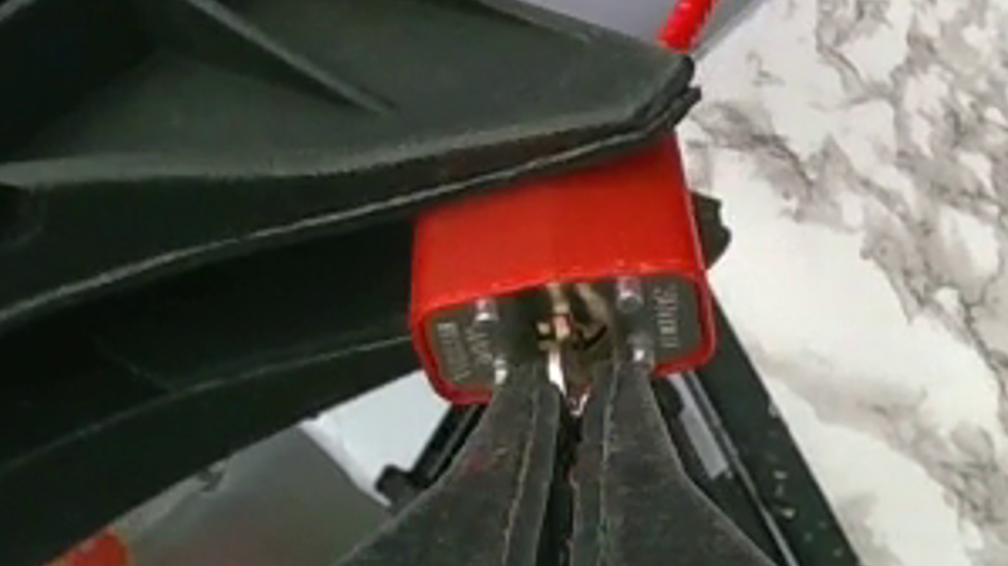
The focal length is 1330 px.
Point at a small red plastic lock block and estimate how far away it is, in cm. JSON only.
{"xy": [578, 267], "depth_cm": 14.5}
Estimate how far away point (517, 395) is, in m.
0.13
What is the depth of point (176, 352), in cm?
17.7
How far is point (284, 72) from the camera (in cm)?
16.7
